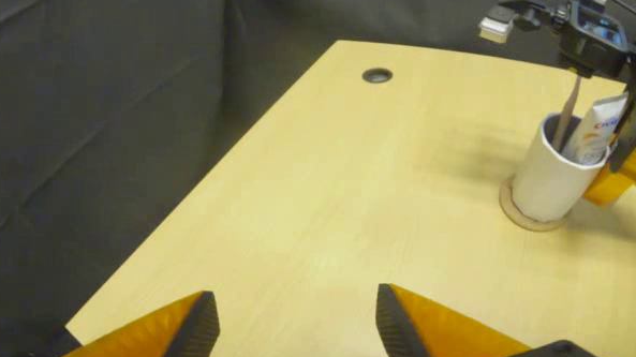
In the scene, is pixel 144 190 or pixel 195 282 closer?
pixel 195 282

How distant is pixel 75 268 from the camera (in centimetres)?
65.3

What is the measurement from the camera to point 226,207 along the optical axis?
18.58 inches

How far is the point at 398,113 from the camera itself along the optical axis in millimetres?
573

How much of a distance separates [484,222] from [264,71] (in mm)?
730

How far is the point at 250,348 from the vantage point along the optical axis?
1.057ft

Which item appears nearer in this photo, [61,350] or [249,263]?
[249,263]

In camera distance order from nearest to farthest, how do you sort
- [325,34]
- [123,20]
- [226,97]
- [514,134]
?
[514,134]
[123,20]
[325,34]
[226,97]

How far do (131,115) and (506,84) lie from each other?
826 millimetres

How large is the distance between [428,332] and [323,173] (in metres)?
0.394

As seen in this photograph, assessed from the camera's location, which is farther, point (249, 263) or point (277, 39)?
point (277, 39)

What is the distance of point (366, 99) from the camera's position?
61.5 centimetres

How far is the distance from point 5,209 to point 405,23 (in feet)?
3.230

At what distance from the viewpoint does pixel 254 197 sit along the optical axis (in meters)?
0.479

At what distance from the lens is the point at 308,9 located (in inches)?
28.79

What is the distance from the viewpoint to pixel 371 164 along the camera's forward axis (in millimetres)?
497

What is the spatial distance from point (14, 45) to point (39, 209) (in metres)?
0.386

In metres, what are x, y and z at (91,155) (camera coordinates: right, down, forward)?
(-0.494, -0.043, 0.624)

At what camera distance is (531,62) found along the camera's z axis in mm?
634

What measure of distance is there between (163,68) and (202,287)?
1.987 feet

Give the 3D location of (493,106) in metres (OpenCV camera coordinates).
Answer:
(0.326, -0.139, 0.551)

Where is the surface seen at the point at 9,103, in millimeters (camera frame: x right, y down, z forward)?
(-564, -135, 413)

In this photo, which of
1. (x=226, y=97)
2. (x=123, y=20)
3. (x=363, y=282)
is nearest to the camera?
(x=363, y=282)
